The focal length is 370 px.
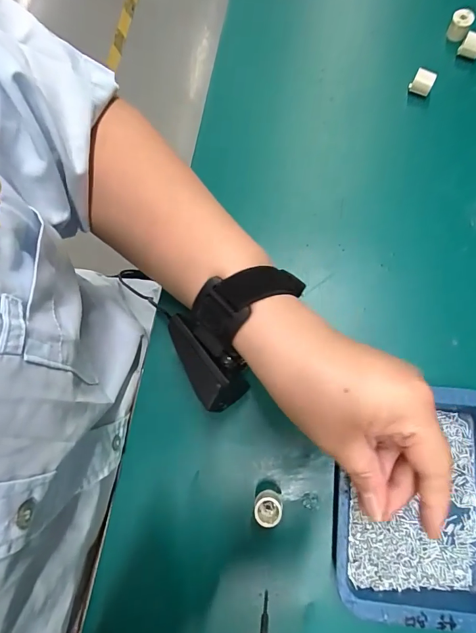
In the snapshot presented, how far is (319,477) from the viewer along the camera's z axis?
0.290m

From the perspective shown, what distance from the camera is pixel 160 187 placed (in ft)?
0.832

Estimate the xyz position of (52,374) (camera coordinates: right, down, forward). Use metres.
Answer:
(-0.089, 0.028, 0.181)

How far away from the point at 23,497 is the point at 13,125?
18.7 centimetres

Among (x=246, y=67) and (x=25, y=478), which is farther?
(x=246, y=67)

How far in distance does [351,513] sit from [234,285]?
0.198 m

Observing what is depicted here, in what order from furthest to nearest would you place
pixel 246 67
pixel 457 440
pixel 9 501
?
pixel 246 67
pixel 457 440
pixel 9 501

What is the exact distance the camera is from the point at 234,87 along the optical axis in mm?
1141

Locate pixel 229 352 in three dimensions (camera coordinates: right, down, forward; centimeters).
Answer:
(-0.5, 2.3, 23.5)

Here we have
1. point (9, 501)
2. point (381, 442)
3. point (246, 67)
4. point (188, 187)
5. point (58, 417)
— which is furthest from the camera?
point (246, 67)

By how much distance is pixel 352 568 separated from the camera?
260 millimetres

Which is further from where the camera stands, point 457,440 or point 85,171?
point 457,440

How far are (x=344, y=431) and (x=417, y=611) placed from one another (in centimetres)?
15.6

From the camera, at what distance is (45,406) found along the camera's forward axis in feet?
0.575

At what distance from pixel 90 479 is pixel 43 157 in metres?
0.202

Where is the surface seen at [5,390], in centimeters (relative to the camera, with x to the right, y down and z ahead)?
(-9.6, 3.1, 15.8)

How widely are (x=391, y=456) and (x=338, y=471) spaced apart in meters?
0.057

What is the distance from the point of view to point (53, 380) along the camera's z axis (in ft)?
0.595

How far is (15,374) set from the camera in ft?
0.532

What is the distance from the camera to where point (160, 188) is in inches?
9.98

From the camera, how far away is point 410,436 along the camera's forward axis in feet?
0.598

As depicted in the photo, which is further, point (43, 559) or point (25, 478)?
point (43, 559)

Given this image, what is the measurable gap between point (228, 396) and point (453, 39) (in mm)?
420
